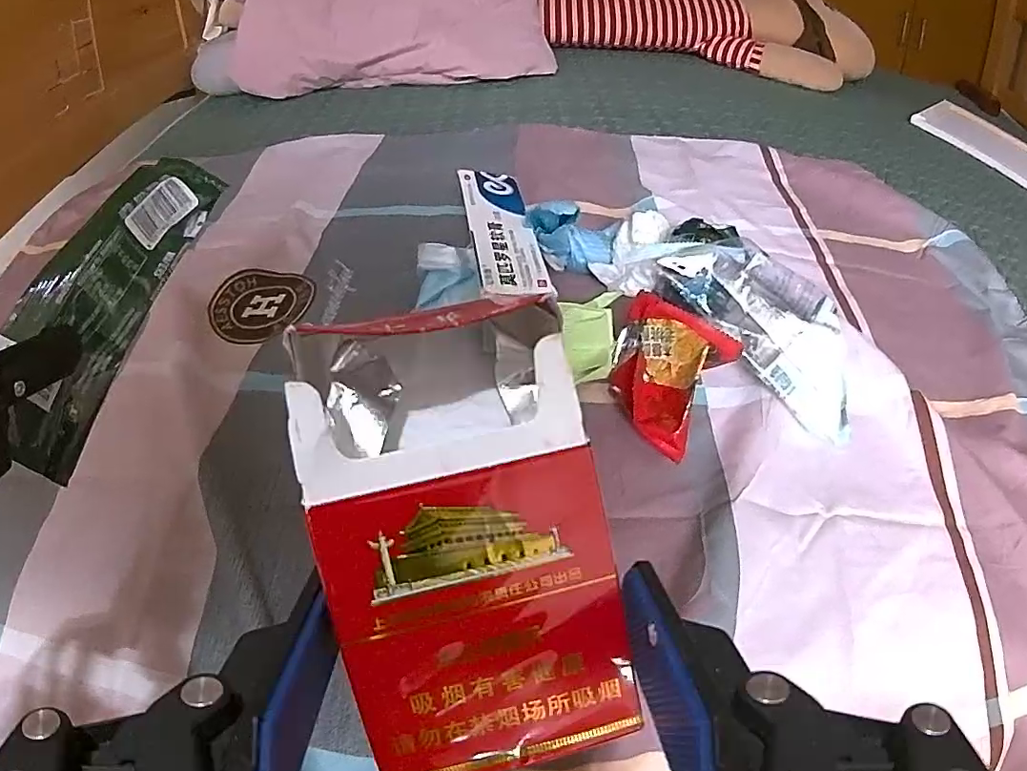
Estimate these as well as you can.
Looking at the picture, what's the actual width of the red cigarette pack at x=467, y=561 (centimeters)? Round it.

Probably around 5 cm.

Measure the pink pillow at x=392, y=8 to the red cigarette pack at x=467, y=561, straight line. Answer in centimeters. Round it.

Roughly 90 cm in a straight line.

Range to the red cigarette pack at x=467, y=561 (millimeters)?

103 mm.

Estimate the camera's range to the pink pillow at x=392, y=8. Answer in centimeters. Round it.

Roughly 71 cm.

